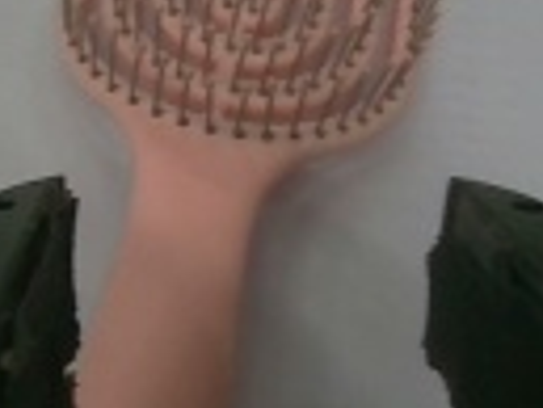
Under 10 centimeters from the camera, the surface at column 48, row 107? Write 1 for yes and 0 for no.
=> 0
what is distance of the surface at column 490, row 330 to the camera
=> ~9.1 centimeters.
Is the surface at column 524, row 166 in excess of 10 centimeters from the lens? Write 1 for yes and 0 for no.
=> 1
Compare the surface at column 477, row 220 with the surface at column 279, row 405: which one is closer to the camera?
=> The surface at column 477, row 220.
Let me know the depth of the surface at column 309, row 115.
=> ~16.1 centimeters.
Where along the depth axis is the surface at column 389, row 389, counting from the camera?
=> ~16.2 centimeters.
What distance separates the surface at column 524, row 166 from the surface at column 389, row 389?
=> ~5.3 centimeters.
